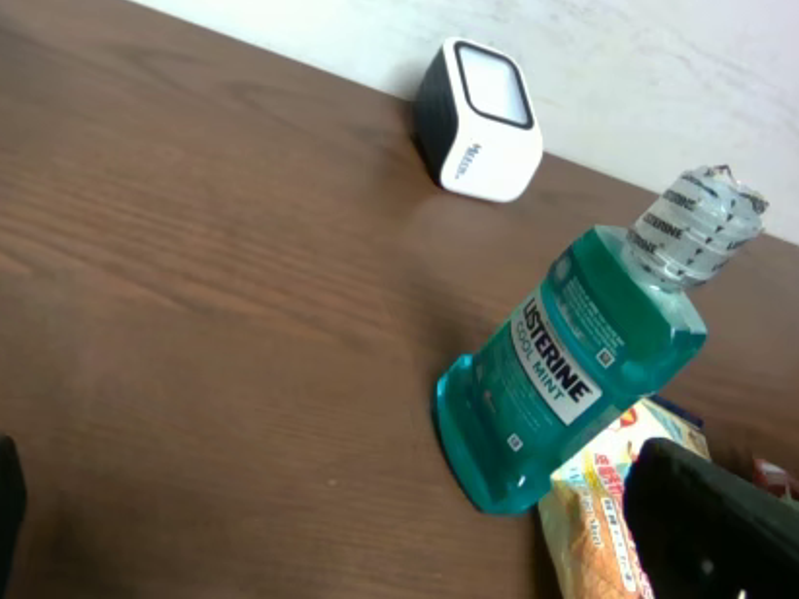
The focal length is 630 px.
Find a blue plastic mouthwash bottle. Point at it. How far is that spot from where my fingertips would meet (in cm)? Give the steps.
Where the fingertips would meet: pixel (315, 475), depth: about 9.5 cm
Blue plastic mouthwash bottle: pixel (603, 333), depth: about 24.2 cm
Forward = object depth - fingertip depth = 24.2 - 9.5 = 14.7 cm
Right of the fingertips: about 10.9 cm
Down from the fingertips: about -0.2 cm
Straight-line distance = sqrt(forward^2 + right^2 + down^2) = sqrt(14.7^2 + 10.9^2 + (-0.2)^2) = 18.3 cm
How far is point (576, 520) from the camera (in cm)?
27.1
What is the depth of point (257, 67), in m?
0.556
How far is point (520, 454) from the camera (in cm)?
27.8
